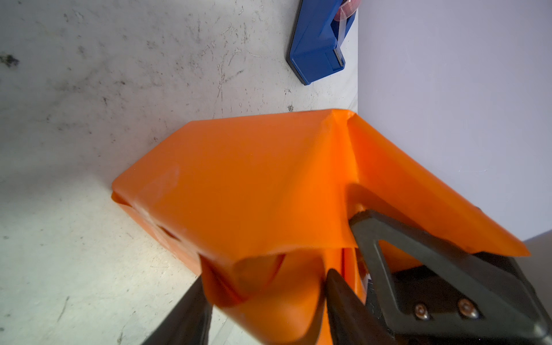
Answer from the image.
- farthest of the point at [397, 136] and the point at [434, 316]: The point at [397, 136]
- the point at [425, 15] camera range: 46 cm
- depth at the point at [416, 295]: 11 cm
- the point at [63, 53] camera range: 11 cm
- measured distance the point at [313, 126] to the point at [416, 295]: 11 cm
